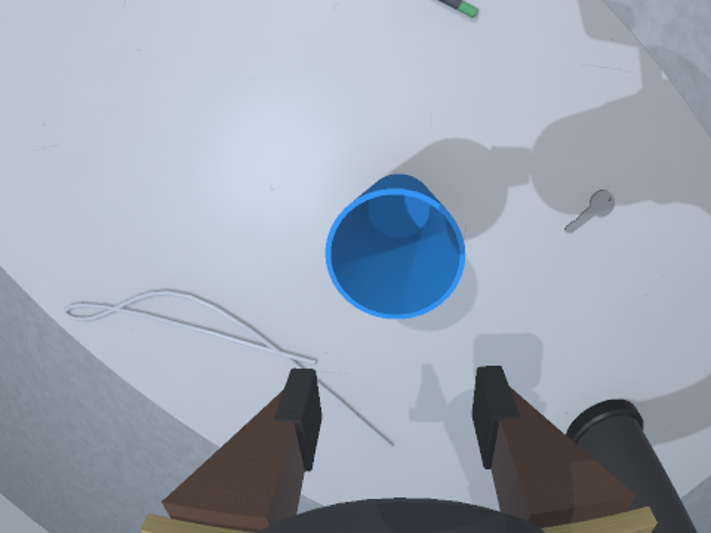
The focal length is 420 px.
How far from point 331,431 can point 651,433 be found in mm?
372

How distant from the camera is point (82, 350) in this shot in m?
1.62

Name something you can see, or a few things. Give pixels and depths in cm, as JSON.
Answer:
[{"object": "cup", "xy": [396, 250], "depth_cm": 30.5}, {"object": "key", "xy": [594, 209], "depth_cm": 29.5}]

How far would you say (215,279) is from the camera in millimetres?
362

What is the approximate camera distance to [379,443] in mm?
418

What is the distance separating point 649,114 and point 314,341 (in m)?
0.34

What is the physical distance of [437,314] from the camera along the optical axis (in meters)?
0.35

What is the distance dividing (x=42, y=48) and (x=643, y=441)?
693 millimetres

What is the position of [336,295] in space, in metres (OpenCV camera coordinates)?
(-0.016, 0.024, 0.354)

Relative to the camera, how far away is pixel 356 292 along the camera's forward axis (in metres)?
0.24

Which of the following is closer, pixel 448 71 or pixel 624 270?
pixel 448 71

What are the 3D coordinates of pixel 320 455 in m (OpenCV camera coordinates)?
(-0.042, 0.207, 0.435)

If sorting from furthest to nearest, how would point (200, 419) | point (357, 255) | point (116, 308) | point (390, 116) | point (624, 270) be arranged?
point (200, 419) → point (116, 308) → point (624, 270) → point (390, 116) → point (357, 255)

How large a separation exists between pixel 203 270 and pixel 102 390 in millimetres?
1811

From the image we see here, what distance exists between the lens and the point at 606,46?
248 mm

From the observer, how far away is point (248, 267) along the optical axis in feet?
1.16

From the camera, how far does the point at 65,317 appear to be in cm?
40.8

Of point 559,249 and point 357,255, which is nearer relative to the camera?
point 357,255
